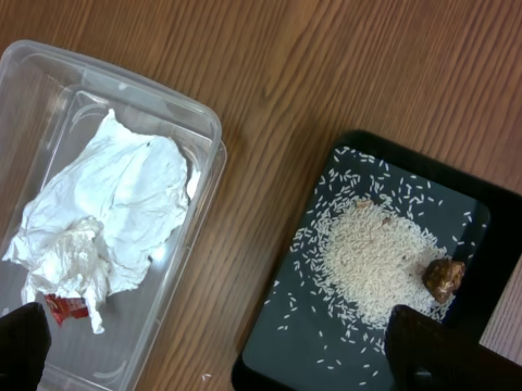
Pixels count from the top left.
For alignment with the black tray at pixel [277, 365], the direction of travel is right.
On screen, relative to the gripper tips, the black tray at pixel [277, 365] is lower.
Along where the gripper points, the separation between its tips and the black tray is 0.186m.
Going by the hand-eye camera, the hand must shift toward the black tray down.
